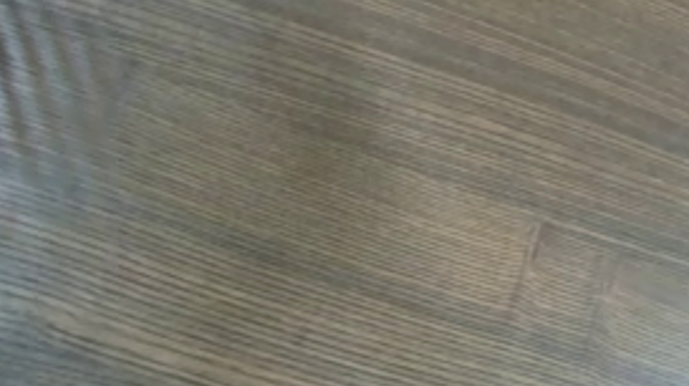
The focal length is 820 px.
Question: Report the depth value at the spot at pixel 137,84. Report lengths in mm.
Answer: It's roughly 306 millimeters from the lens.

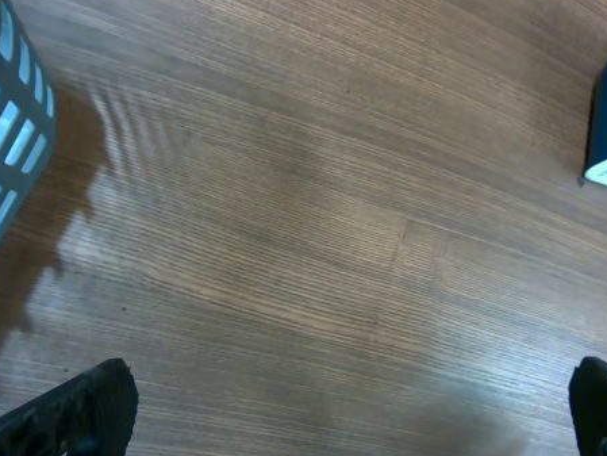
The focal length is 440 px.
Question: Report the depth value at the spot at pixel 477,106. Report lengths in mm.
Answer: It's roughly 347 millimeters from the lens.

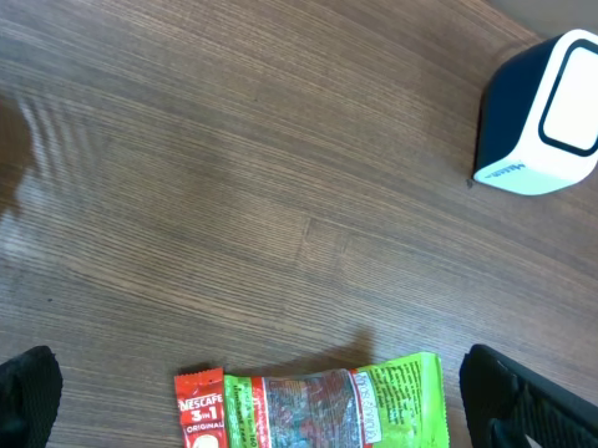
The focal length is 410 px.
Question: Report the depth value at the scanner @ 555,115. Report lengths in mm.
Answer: It's roughly 351 millimeters from the lens.

